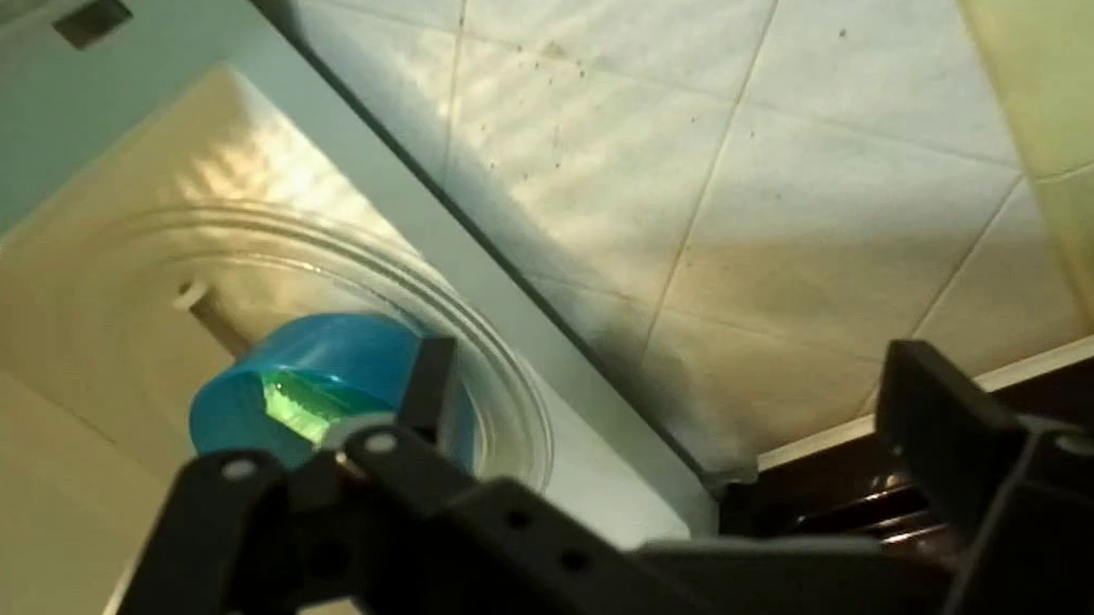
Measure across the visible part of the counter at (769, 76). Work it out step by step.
True size ≈ 20.3 cm
Edges: (453, 198), (957, 5)
Apparent size = √((957 - 453)² + (198 - 5)²) = 540 px
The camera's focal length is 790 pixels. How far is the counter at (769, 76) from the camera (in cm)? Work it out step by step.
Distance = focal length × true size / apparent size = 790 × 20.3 / 540 = 29.7 cm
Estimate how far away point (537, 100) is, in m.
0.313
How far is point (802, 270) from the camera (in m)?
0.337
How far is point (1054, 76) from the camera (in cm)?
26.5
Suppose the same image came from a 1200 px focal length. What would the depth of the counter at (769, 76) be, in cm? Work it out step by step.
Distance = focal length × true size / apparent size = 1200 × 20.3 / 540 = 45.1 cm
